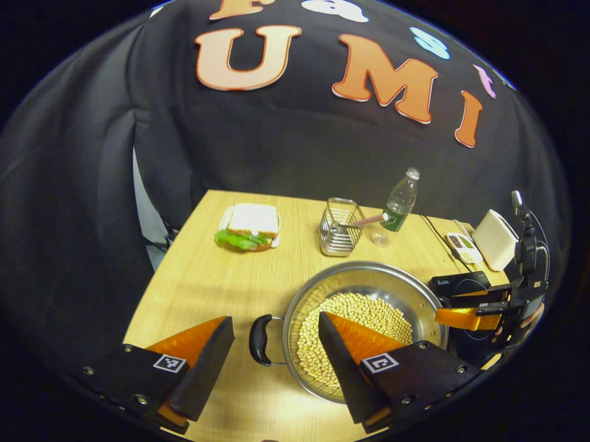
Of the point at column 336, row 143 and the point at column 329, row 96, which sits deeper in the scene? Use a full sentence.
Of the point at column 336, row 143 and the point at column 329, row 96, the one farther from the camera is the point at column 336, row 143.
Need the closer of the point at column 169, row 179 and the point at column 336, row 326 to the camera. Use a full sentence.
Between the point at column 169, row 179 and the point at column 336, row 326, the one more in the foreground is the point at column 336, row 326.
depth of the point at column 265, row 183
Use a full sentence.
Seen from the camera, the point at column 265, row 183 lies at a depth of 619 millimetres.
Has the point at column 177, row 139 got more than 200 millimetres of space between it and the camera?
Yes
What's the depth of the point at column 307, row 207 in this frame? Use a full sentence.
The camera is separated from the point at column 307, row 207 by 562 millimetres.
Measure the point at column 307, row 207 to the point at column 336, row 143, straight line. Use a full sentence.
In the real scene, the point at column 307, row 207 and the point at column 336, row 143 are separated by 231 millimetres, point to point.
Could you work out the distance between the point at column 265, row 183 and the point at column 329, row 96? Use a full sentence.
The actual distance between the point at column 265, row 183 and the point at column 329, row 96 is close to 373 millimetres.
